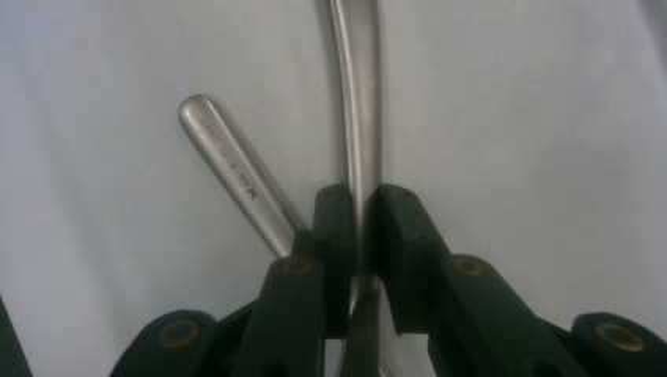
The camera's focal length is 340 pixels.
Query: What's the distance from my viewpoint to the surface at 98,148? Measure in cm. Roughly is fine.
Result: 11 cm
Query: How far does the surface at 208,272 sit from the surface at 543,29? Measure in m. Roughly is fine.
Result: 0.13 m
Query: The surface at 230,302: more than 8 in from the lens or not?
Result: no
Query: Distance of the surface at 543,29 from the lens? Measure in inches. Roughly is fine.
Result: 4 in
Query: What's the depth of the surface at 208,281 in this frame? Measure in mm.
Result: 111 mm
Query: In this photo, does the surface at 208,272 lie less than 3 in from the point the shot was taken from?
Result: no
